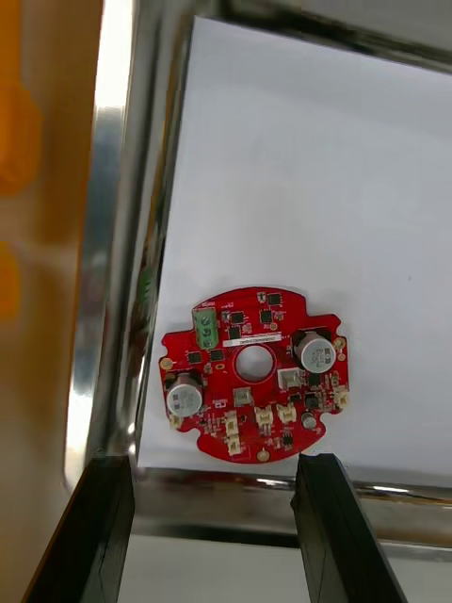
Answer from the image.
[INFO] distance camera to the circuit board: 18.5 cm
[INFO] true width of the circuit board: 9.1 cm
